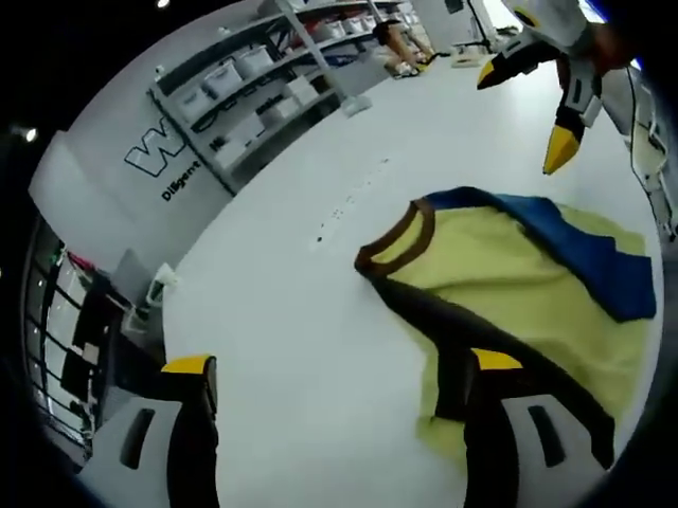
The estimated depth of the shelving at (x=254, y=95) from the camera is 197.2 cm.
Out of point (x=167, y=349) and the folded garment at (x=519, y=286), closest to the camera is the folded garment at (x=519, y=286).
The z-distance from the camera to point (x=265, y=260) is 42.8 cm.
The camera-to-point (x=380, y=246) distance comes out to 30.2 cm.
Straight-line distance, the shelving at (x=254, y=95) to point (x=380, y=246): 267.3 cm.
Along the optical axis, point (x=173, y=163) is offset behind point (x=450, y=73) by 93.8 cm.
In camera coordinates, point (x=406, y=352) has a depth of 21.5 cm.
